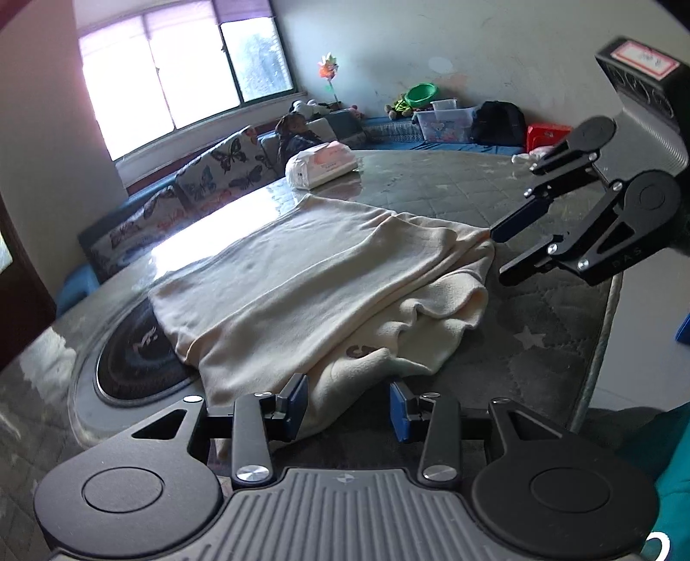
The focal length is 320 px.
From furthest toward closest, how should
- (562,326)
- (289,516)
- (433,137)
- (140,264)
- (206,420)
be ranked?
(433,137) → (140,264) → (562,326) → (206,420) → (289,516)

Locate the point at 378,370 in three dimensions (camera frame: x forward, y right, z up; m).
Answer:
(0.170, 0.017, -0.036)

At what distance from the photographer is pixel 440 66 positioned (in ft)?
5.961

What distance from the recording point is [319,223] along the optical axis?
15.97 inches

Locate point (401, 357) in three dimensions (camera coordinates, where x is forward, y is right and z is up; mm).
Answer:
(191, 33, -33)

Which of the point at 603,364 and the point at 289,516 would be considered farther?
the point at 603,364

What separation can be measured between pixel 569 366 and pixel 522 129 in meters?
2.073

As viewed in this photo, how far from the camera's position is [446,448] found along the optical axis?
0.070 metres

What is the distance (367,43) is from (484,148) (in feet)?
4.741

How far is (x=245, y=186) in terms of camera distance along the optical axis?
1.859 metres

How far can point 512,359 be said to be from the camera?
17.8cm

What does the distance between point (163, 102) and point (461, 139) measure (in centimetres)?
246.8

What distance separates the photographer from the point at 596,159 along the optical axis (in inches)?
6.19

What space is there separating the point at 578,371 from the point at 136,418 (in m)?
0.327

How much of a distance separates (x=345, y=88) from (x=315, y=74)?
1.391ft

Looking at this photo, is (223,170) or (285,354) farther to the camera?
(223,170)

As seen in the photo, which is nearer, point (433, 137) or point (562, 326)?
point (562, 326)

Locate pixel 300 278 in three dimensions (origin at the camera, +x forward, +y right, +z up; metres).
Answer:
(0.270, -0.040, 0.021)

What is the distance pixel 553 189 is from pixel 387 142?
243.1 centimetres

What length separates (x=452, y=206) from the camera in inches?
14.50

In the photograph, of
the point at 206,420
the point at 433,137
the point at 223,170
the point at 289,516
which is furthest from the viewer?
the point at 433,137

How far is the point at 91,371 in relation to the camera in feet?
0.932

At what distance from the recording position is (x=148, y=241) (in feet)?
4.926
